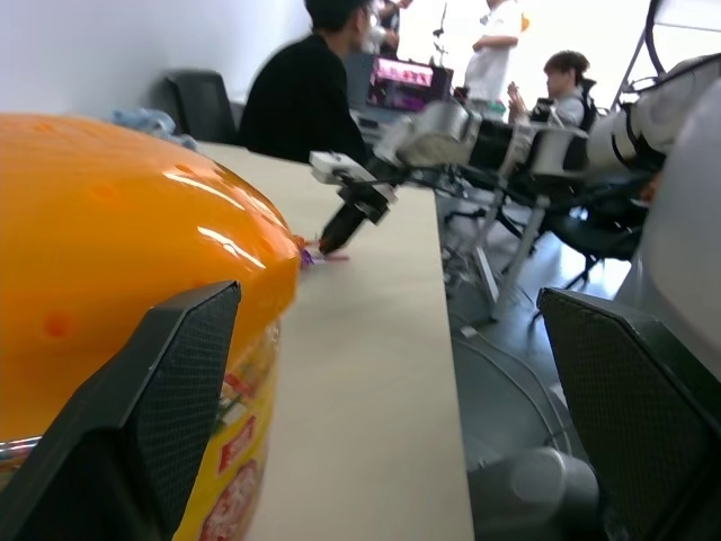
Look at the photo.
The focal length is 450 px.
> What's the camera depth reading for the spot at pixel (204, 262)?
About 113 millimetres.
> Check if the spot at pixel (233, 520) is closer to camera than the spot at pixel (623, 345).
no
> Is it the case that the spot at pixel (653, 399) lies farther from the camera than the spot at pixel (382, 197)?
no
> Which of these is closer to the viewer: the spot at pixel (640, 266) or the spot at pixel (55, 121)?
The spot at pixel (55, 121) sits closer.
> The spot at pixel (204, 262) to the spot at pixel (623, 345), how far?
It comes to 93 millimetres.
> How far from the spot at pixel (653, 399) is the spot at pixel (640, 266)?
approx 356 millimetres
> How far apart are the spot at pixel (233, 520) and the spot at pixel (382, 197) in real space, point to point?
It's about 367 millimetres.
